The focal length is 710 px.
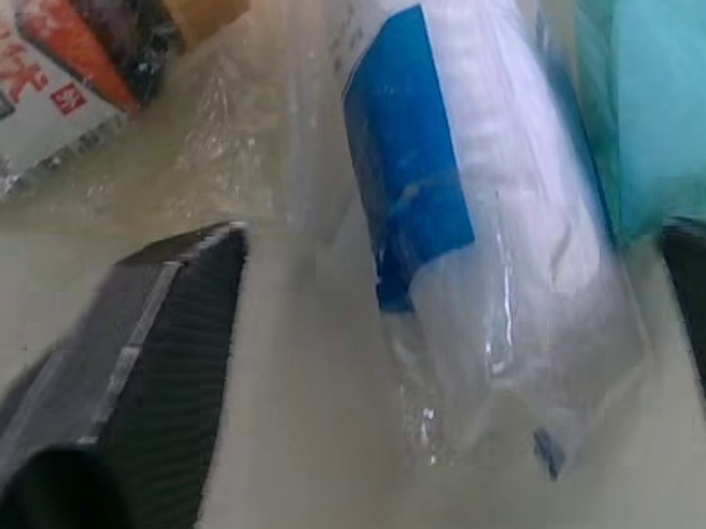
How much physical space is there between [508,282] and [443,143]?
2.2 cm

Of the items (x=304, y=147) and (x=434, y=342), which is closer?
(x=434, y=342)

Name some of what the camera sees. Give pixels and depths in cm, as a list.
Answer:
- small bottle [49, 91]: 11.8 cm

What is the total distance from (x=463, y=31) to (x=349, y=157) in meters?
0.03

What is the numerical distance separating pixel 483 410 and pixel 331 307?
0.115 ft

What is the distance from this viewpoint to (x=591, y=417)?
9.2 centimetres

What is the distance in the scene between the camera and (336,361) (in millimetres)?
113

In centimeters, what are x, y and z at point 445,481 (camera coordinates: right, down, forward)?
(1.4, 3.2, 10.7)

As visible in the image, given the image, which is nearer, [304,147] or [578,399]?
[578,399]

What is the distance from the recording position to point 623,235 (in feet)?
0.35

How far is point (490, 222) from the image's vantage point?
9.4cm

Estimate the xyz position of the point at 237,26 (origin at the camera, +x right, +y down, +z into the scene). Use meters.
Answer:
(-0.023, -0.047, 0.134)

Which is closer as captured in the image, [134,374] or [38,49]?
[134,374]

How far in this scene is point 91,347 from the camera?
0.07 m

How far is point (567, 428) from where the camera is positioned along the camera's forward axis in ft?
0.30

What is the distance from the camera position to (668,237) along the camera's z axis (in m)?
0.10

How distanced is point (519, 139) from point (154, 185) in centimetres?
6.7

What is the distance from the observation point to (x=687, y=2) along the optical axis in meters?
0.11
